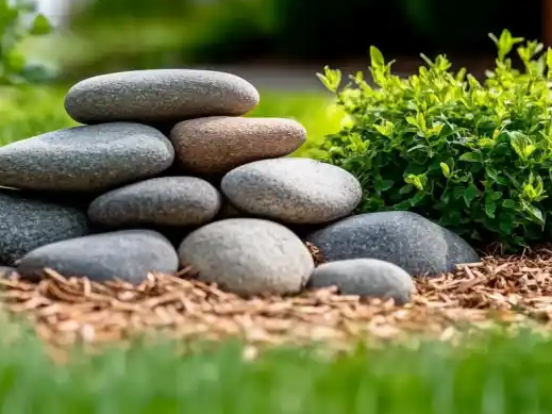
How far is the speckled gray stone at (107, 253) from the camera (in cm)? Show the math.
Edges: (20, 259), (178, 258)
True size ≈ 38.7 cm
Size in the image = sqrt((178 - 20)^2 + (259 - 258)^2) = 158 px
Focal length ≈ 1360 px
Distance from the camera = focal length * true size / size in the image = 1360 * 38.7 / 158 = 333.1 cm
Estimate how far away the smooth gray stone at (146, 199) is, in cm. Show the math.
Edges: (89, 204), (221, 200)
True size ≈ 34.1 cm
Size in the image = sqrt((221 - 89)^2 + (204 - 200)^2) = 132 px
Distance from the camera = focal length * true size / size in the image = 1360 * 34.1 / 132 = 351.3 cm
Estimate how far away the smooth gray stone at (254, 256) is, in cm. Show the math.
Edges: (178, 256), (311, 256)
True size ≈ 33.1 cm
Size in the image = 311 - 178 = 133 px
Distance from the camera = focal length * true size / size in the image = 1360 * 33.1 / 133 = 338.5 cm
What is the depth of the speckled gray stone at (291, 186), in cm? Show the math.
Edges: (220, 190), (362, 190)
True size ≈ 37.6 cm
Size in the image = 362 - 220 = 142 px
Distance from the camera = focal length * true size / size in the image = 1360 * 37.6 / 142 = 360.1 cm
